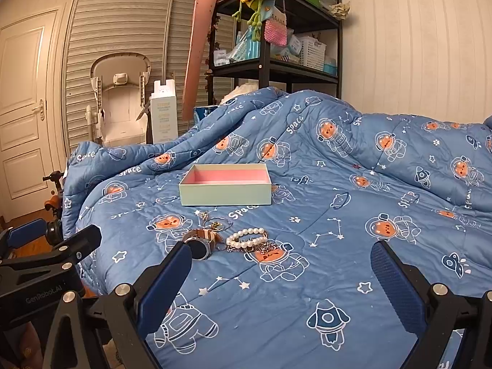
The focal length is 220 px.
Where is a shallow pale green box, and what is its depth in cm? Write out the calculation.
Position in the image: (255, 187)
Edges: (179, 185), (271, 184)
Size in the image = sqrt((271 - 179)**2 + (185 - 184)**2) = 92 px
Actual size ~ 19.4 cm
Depth = focal length * actual size / size in the image = 220 * 19.4 / 92 = 46.4 cm
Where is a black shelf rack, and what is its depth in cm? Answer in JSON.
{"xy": [305, 17], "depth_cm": 123.1}
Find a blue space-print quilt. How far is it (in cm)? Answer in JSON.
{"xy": [297, 327], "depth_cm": 19.7}
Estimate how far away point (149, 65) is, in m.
1.311
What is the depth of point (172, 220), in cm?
38.6
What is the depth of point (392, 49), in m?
1.165
